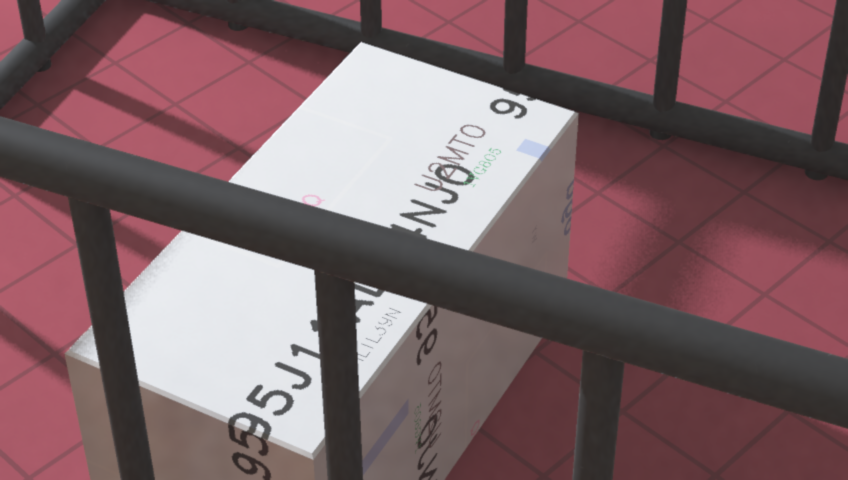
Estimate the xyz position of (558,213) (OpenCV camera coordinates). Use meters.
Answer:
(0.035, -0.007, 0.466)

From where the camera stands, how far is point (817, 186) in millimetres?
537

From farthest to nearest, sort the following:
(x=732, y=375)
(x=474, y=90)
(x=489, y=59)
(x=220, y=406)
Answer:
(x=489, y=59) → (x=474, y=90) → (x=220, y=406) → (x=732, y=375)

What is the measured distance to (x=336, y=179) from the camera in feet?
1.42

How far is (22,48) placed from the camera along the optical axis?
22.43 inches

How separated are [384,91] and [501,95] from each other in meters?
0.03

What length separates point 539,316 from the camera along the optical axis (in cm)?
28.9

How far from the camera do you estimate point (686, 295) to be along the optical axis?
0.50 metres

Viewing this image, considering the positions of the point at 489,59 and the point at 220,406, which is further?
the point at 489,59

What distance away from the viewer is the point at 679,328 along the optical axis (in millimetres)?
282

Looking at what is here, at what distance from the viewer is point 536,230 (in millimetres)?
454

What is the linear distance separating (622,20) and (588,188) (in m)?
0.09

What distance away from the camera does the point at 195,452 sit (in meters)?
0.39

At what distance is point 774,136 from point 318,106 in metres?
0.16

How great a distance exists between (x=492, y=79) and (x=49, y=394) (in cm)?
17.6

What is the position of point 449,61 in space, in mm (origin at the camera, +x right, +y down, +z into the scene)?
(8, -57, 567)

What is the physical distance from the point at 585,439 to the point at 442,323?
0.11m

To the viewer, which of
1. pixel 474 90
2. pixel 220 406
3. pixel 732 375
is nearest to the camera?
pixel 732 375

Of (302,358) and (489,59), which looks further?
(489,59)

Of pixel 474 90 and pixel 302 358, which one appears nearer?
pixel 302 358

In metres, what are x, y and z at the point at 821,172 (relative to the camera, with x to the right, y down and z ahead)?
(0.119, -0.020, 0.535)

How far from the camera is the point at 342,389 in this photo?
1.066 feet

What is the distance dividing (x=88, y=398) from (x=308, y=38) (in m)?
0.21
